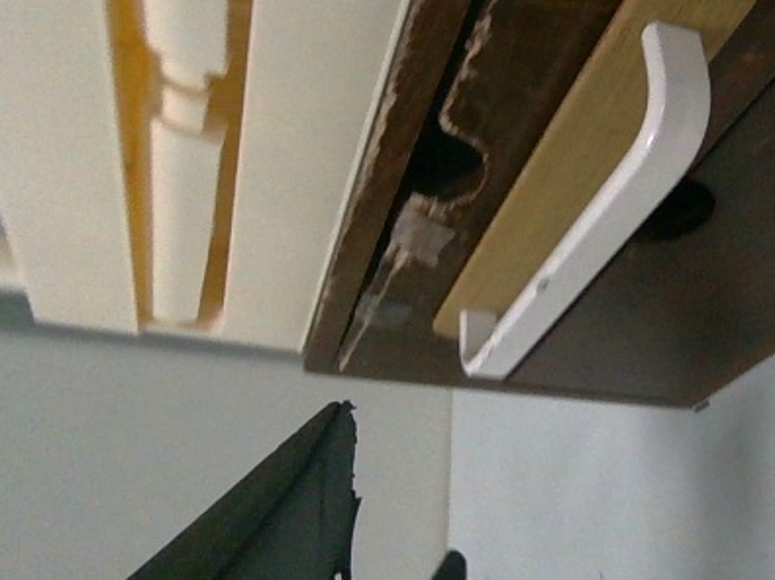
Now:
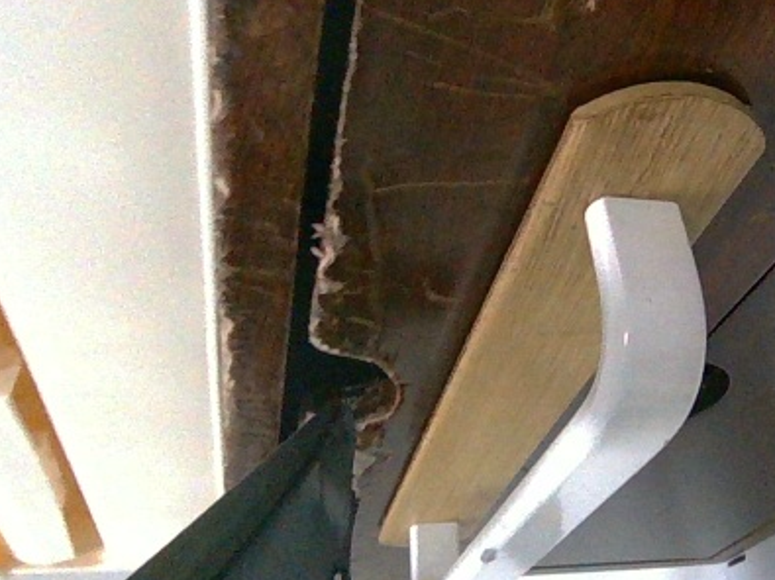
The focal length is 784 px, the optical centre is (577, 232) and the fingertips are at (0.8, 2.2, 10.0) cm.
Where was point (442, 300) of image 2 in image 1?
[535, 95]
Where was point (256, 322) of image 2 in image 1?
[412, 97]
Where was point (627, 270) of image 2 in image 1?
[668, 66]
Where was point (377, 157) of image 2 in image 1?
out of view
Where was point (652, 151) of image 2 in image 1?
out of view
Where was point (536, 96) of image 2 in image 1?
out of view
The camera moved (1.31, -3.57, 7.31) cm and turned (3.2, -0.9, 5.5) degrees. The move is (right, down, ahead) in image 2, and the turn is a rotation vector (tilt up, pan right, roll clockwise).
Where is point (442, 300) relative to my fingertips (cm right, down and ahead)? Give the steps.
Same point in image 1: (535, 95)
Lens distortion: small
Without the rotation = (535, 95) rotated by (-3.2, 0.9, -5.5) degrees = (537, 144)
Parallax in y = 144 - 300 = -156 px
Pixels from centre = 144 - 232 = -88 px
Depth = (focal length × move down - pixels from centre × move ahead) / parallax = (784 × (-3.57) - (-88) × 7.31) / (-156) = (-2798.88 - (-643.28)) / (-156) = -2155.6 / (-156) = 13.8 cm
Right of the camera = (x - centre x) × depth / focal length = (442 - 577) × 13.8 / 784 = -2.4 cm
Down from the camera = (y - centre y) × depth / focal length = (300 - 232) × 13.8 / 784 = 1.2 cm
Offset = (right, down, depth) - fingertips = (-2.4, 1.2, 13.8) - (0.8, 2.2, 10.0) = (-3.2, -1.0, 3.8) cm
Would the fingertips close on that exact spot? no
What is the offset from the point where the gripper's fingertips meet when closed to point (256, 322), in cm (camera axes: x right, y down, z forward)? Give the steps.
Same point in image 1: (412, 97)
Lens distortion: small
Without the rotation = (412, 97) rotated by (-3.2, 0.9, -5.5) degrees = (416, 158)
Parallax in y = 158 - 322 = -164 px
Pixels from centre = 158 - 232 = -74 px
Depth = (focal length × move down - pixels from centre × move ahead) / parallax = (784 × (-3.57) - (-74) × 7.31) / (-164) = (-2798.88 - (-540.94)) / (-164) = -2257.94 / (-164) = 13.8 cm
Right of the camera = (x - centre x) × depth / focal length = (256 - 577) × 13.8 / 784 = -5.7 cm
Down from the camera = (y - centre y) × depth / focal length = (322 - 232) × 13.8 / 784 = 1.6 cm
Offset = (right, down, depth) - fingertips = (-5.7, 1.6, 13.8) - (0.8, 2.2, 10.0) = (-6.5, -0.6, 3.8) cm
Would the fingertips close on that exact spot? no
